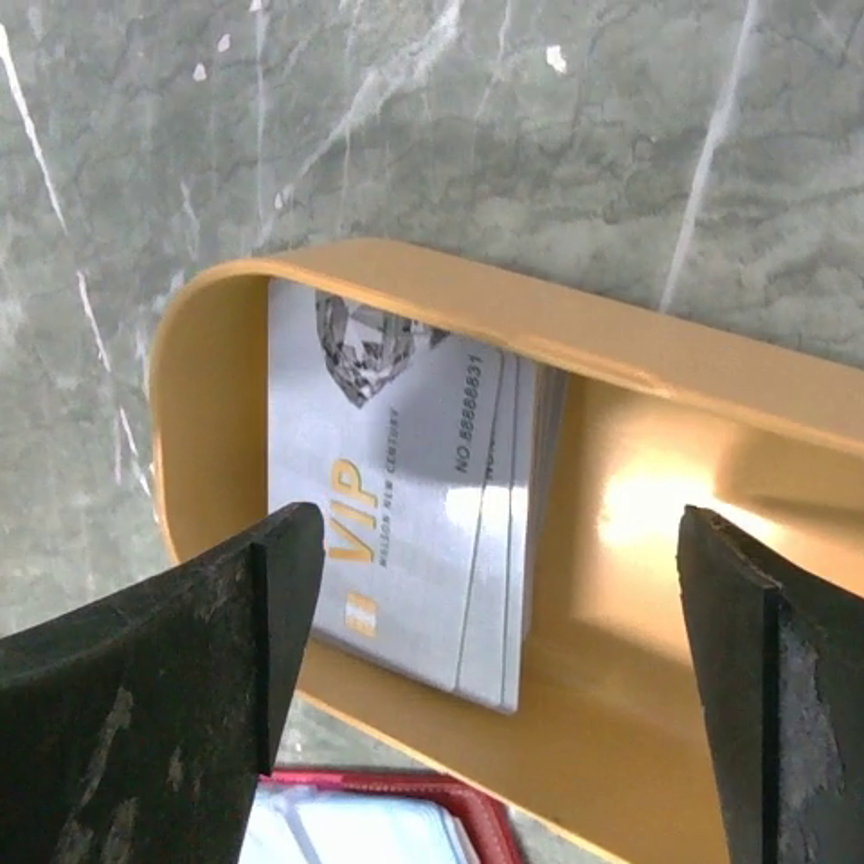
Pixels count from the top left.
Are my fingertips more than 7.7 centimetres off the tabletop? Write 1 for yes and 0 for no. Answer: 0
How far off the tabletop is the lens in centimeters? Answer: 15.1 centimetres
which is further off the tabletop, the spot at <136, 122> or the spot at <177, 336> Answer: the spot at <177, 336>
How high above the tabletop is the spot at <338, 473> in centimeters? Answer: 3.1 centimetres
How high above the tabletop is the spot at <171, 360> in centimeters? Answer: 4.1 centimetres
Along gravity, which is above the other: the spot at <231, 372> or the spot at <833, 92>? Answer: the spot at <231, 372>
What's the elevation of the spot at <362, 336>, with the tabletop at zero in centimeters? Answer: 3.2 centimetres
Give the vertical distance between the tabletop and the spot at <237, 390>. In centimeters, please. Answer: 2.7 centimetres
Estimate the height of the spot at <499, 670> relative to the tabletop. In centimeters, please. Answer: 3.1 centimetres
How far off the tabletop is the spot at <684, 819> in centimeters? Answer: 2.9 centimetres
